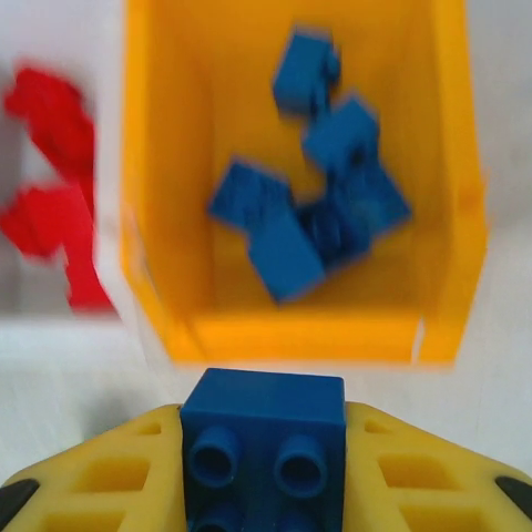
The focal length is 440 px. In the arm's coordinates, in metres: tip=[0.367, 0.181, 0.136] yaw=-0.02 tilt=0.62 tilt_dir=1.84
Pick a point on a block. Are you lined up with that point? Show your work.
Block: at (263, 432)
Where the gripper would land if lowered straight down: (263, 431)
Error right in the image ≈ 0.003 m
Error up in the image ≈ 0.004 m
Image right, in the arm's axes = (cos(yaw), sin(yaw)) = (cos(-0.02), sin(-0.02)) = (1.000, -0.020)
Image up, in the arm's axes = (-sin(yaw), cos(yaw)) = (0.020, 1.000)
Move = error right * image right + error up * image up = 0.003 * (1.000, -0.020) + 0.004 * (0.020, 1.000) = (0.003, 0.004) m
Target = tip + move = (0.367, 0.181) + (0.003, 0.004) = (0.370, 0.185) m
Length of the move = sqrt(0.003^2 + 0.004^2) = 0.005 m
Lined up (within 0.02 m)? 0.005 < 0.02, so yes
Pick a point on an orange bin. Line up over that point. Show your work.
Orange bin: at (203, 60)
Where the gripper would land if lowered straight down: (263, 431)
Error right in the image ≈ -0.049 m
Error up in the image ≈ 0.156 m
Image right, in the arm's axes = (cos(yaw), sin(yaw)) = (cos(-0.02), sin(-0.02)) = (1.000, -0.020)
Image up, in the arm's axes = (-sin(yaw), cos(yaw)) = (0.020, 1.000)
Move = error right * image right + error up * image up = -0.049 * (1.000, -0.020) + 0.156 * (0.020, 1.000) = (-0.046, 0.157) m
Target = tip + move = (0.367, 0.181) + (-0.046, 0.157) = (0.321, 0.338) m
Length of the move = sqrt((-0.046)^2 + 0.157^2) = 0.164 m
Lined up already (within 0.02 m)? 0.164 >= 0.02, so no
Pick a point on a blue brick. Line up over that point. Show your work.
Blue brick: at (251, 194)
Where the gripper would land if lowered straight down: (263, 431)
Error right in the image ≈ -0.025 m
Error up in the image ≈ 0.084 m
Image right, in the arm's axes = (cos(yaw), sin(yaw)) = (cos(-0.02), sin(-0.02)) = (1.000, -0.020)
Image up, in the arm's axes = (-sin(yaw), cos(yaw)) = (0.020, 1.000)
Move = error right * image right + error up * image up = -0.025 * (1.000, -0.020) + 0.084 * (0.020, 1.000) = (-0.023, 0.085) m
Target = tip + move = (0.367, 0.181) + (-0.023, 0.085) = (0.344, 0.266) m
Length of the move = sqrt((-0.023)^2 + 0.085^2) = 0.088 m
Lined up already (within 0.02 m)? 0.088 >= 0.02, so no
